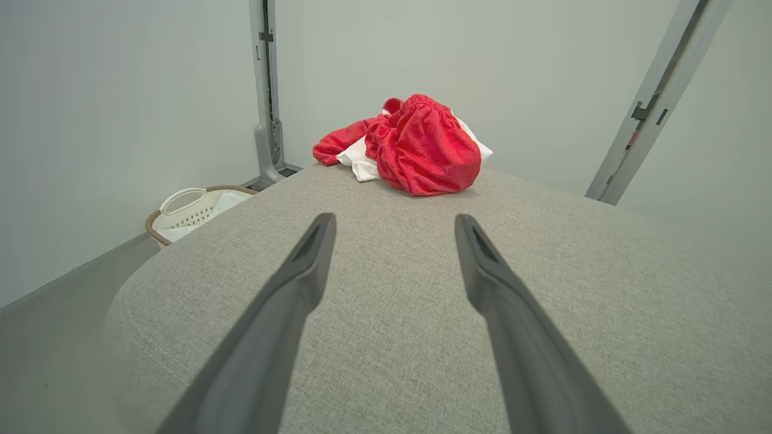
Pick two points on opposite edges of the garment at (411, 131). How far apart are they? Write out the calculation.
Actual size ~ 12.2 cm
Endpoints: (388, 181), (428, 96)
Size in the image = sqrt((428 - 388)**2 + (181 - 96)**2) = 94 px
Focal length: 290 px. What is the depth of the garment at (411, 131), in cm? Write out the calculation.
Depth = focal length * actual size / size in the image = 290 * 12.2 / 94 = 37.6 cm
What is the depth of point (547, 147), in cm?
73.5
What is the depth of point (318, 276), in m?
0.082
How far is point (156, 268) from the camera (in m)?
0.269
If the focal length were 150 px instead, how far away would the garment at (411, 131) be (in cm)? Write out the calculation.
Depth = focal length * actual size / size in the image = 150 * 12.2 / 94 = 19.5 cm
